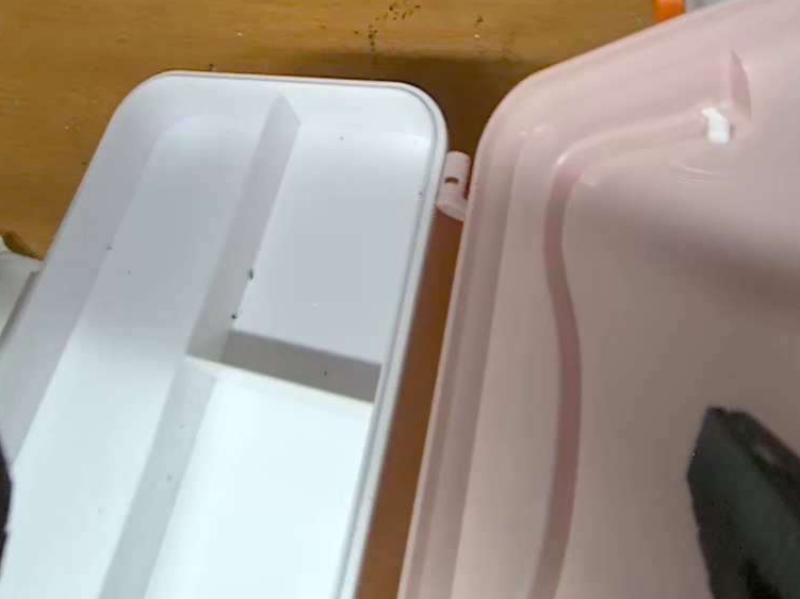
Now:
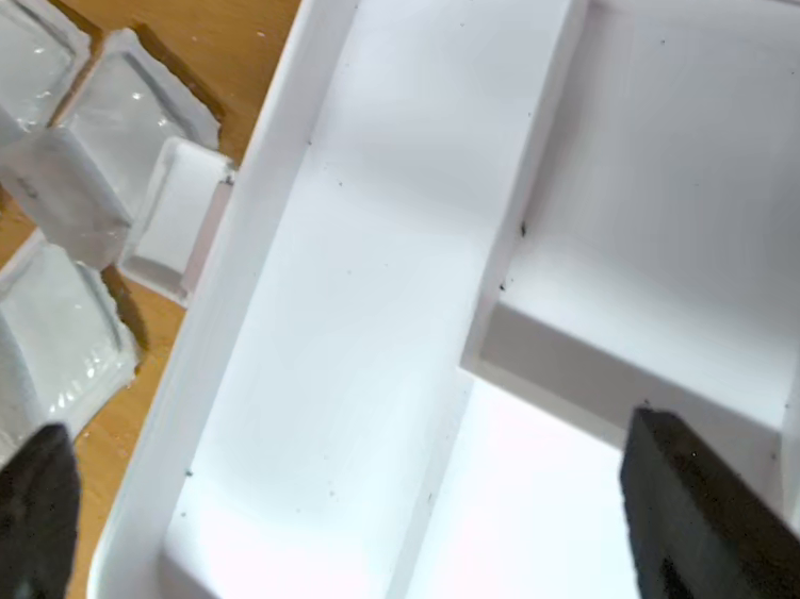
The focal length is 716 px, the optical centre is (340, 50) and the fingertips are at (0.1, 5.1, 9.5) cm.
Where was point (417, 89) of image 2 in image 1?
[183, 197]
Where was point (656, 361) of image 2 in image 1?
[318, 340]
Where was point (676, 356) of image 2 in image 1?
[330, 334]
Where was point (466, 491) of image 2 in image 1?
[196, 466]
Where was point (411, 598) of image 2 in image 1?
[155, 566]
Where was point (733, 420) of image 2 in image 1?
[361, 368]
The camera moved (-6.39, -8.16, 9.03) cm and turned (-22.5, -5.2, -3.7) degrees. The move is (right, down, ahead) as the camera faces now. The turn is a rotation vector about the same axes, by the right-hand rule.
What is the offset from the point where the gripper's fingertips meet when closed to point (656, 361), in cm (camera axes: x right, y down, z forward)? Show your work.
Same point in image 1: (318, 340)
Lens distortion: small
Corrected for the turn = (318, 340) rotated by (22.5, 5.2, 3.7) degrees = (374, 45)
Disparity in y = 45 - 361 = -316 px
Pixels from centre = 45 - 50 = -5 px
Depth = (focal length × move down - pixels from centre × move ahead) / disparity = (716 × (-8.16) - (-5) × 9.03) / (-316) = (-5842.56 - (-45.15)) / (-316) = -5797.41 / (-316) = 18.3 cm
Right of the camera ≈ 8.1 cm
Down from the camera ≈ 7.4 cm
From the fingertips = (right, down, depth) - fingertips = (8.1, 7.4, 18.3) - (0.1, 5.1, 9.5) = (8.0, 2.3, 8.8) cm
Between the fingers? no
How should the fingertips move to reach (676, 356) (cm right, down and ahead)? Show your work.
Same point in image 1: (330, 334)
Lens distortion: small
Corrected for the turn = (330, 334) rotated by (22.5, 5.2, 3.7) degrees = (386, 40)
Disparity in y = 40 - 356 = -316 px
Pixels from centre = 40 - 50 = -10 px
Depth = (focal length × move down - pixels from centre × move ahead) / disparity = (716 × (-8.16) - (-10) × 9.03) / (-316) = (-5842.56 - (-90.3)) / (-316) = -5752.26 / (-316) = 18.2 cm
Right of the camera ≈ 8.6 cm
Down from the camera ≈ 7.3 cm
From the fingertips = (right, down, depth) - fingertips = (8.6, 7.3, 18.2) - (0.1, 5.1, 9.5) = (8.5, 2.2, 8.7) cm
Between the fingers? no
